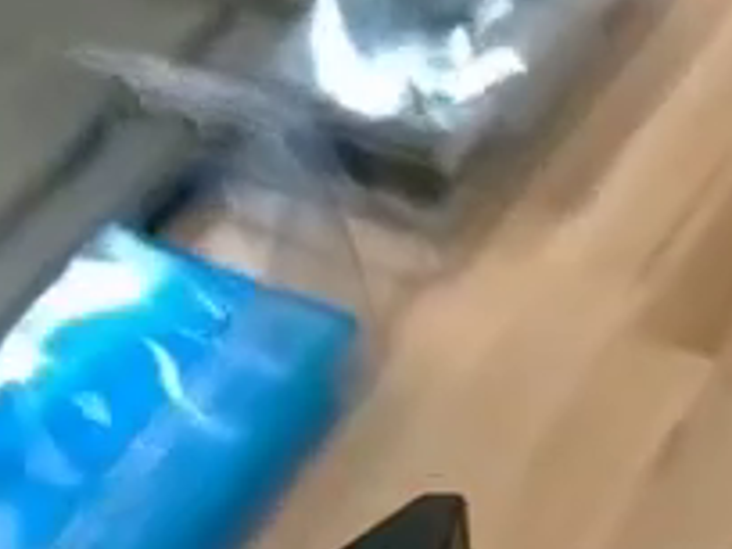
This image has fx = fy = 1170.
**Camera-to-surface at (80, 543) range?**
43.4 cm

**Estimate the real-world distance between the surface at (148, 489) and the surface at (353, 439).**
7.8 cm

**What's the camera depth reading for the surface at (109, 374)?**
47.7 cm

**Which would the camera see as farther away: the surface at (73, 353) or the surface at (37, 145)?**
the surface at (37, 145)

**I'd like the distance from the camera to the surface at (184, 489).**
43.5 cm

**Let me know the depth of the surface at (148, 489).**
43.9 cm

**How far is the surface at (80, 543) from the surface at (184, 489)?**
4.0 cm

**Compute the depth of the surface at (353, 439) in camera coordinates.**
46.5 cm

